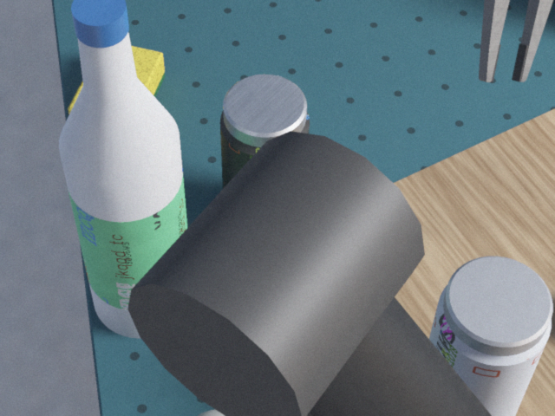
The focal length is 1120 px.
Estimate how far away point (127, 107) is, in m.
0.660
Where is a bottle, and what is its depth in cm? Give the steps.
Location: (119, 165)
Edge pixels: (64, 173), (181, 162)
Size in pixels = √((181 − 64)² + (173 − 162)²) = 118 px
Physical size ≈ 7.4 cm
Distance = focal length × physical size / size in pixels = 1120 × 7.4 / 118 = 70.2 cm
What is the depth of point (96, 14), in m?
0.610
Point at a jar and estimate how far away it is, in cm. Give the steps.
Location: (493, 328)
Edge pixels: (436, 309), (540, 353)
Size in pixels = √((540 − 436)² + (353 − 309)²) = 113 px
Physical size ≈ 6.9 cm
Distance = focal length × physical size / size in pixels = 1120 × 6.9 / 113 = 68.4 cm
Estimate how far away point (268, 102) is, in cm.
78.7
